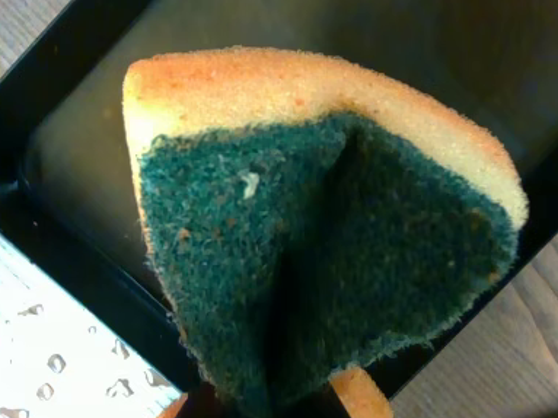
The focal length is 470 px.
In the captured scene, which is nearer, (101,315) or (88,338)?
(101,315)

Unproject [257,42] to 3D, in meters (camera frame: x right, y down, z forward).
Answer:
(-0.010, -0.072, 0.202)

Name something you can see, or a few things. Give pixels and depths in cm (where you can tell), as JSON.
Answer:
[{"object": "small rectangular tray", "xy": [491, 57], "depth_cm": 20.9}, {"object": "folded yellow-and-green sponge", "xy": [331, 230]}]

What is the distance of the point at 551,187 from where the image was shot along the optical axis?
0.674ft

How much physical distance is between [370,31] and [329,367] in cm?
17.4

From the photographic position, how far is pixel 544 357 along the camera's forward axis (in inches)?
9.18

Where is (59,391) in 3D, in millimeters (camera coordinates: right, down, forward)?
(-104, 86, 220)

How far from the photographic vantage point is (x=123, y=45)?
0.198 metres

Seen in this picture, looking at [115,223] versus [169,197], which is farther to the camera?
[115,223]

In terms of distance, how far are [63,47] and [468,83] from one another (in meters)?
0.168

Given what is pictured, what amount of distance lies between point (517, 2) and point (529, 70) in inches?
1.18

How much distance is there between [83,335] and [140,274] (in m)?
0.041

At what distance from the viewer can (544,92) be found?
21.3 centimetres

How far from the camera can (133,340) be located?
0.179m

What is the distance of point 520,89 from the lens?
0.212 meters

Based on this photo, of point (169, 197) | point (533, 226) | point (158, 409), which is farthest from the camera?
point (158, 409)

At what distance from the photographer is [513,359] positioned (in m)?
0.232

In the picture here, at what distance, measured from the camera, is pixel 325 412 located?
2.58 inches
